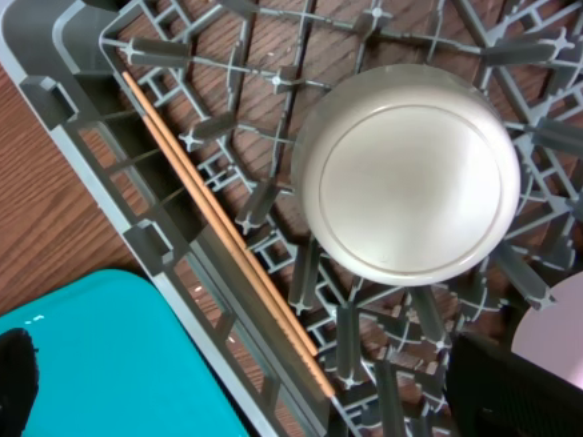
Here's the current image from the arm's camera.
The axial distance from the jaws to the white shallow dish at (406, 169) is 0.114 meters.
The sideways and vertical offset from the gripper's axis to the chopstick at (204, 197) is 0.026 meters to the left and 0.057 meters down.
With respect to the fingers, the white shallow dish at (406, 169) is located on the right.
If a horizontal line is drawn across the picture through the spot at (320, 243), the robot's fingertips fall below it.
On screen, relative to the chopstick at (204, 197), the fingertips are lower.
